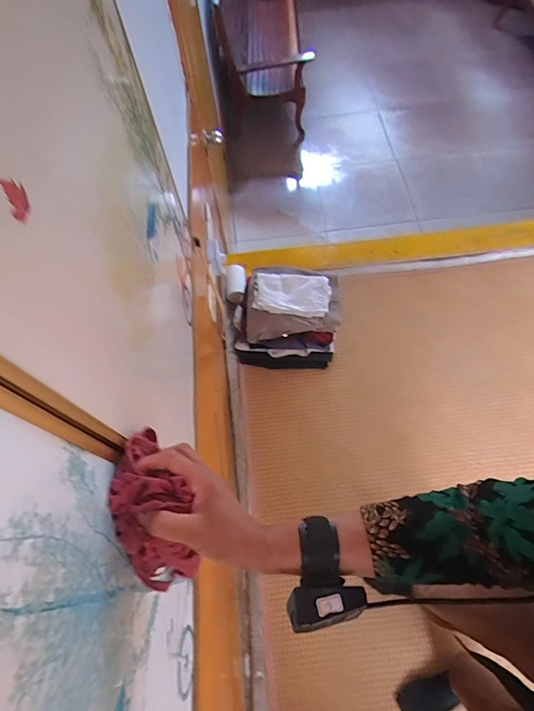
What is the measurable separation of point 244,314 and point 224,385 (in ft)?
0.86

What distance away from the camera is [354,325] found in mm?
1488

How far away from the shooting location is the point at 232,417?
1387 mm

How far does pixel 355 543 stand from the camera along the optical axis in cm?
38.0

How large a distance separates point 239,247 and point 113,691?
2511mm

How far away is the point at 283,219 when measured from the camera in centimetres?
262.6

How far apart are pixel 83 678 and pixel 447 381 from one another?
136.6 cm

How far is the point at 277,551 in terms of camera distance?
37.4 cm

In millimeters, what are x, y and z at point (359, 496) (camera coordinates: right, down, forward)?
(301, 459, 1304)

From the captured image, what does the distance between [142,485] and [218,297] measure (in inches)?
34.67

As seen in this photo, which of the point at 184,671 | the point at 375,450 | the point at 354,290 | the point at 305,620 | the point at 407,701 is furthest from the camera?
the point at 354,290

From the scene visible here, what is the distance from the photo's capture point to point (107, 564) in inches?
14.19

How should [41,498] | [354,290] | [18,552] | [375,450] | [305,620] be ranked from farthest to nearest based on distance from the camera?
[354,290] → [375,450] → [305,620] → [41,498] → [18,552]

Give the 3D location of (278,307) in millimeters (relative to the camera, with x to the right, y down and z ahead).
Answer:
(39, -159, 1329)

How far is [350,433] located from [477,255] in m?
0.91

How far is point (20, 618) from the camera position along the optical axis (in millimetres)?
244

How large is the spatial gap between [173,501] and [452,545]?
0.862ft

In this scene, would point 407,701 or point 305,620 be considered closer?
point 305,620

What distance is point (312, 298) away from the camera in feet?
4.46

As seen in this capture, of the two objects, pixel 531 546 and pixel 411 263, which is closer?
pixel 531 546

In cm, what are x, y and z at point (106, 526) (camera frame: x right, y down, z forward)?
(-14.7, 15.6, 36.6)

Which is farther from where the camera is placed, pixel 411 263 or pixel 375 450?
pixel 411 263

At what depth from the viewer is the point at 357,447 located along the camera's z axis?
4.534 ft
